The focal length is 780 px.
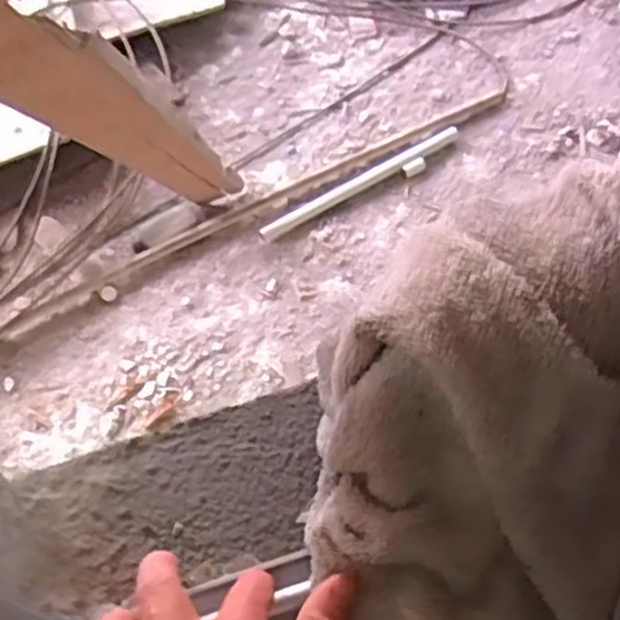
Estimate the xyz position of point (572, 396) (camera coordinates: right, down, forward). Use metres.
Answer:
(0.086, 0.029, 0.253)

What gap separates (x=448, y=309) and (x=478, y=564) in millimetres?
105

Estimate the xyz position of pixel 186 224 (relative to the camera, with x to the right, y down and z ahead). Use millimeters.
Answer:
(-261, -174, 1713)

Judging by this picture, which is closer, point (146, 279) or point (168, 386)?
point (168, 386)

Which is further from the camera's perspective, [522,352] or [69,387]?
[69,387]

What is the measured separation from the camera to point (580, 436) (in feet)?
0.864

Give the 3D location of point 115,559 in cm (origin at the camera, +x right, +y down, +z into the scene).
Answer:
(-9.7, 12.5, 38.3)

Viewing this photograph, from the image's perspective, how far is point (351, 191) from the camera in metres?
1.701

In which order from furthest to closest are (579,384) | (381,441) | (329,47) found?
1. (329,47)
2. (381,441)
3. (579,384)

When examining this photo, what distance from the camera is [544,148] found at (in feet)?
5.673

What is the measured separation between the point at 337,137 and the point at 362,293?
0.417 metres

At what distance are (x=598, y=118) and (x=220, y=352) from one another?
38.56 inches

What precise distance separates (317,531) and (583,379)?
0.126 metres

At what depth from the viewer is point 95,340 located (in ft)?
5.237

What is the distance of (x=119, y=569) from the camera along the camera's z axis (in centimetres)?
38.0

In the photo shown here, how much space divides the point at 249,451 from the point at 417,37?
171.2 centimetres

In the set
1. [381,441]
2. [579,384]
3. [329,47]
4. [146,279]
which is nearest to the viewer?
[579,384]

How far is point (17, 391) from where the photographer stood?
1553 millimetres

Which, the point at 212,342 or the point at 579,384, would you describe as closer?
the point at 579,384

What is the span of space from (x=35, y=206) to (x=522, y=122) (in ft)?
3.527

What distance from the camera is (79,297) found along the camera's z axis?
1644 millimetres

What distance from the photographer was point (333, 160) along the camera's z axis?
178.7 centimetres

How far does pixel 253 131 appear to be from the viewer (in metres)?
1.868
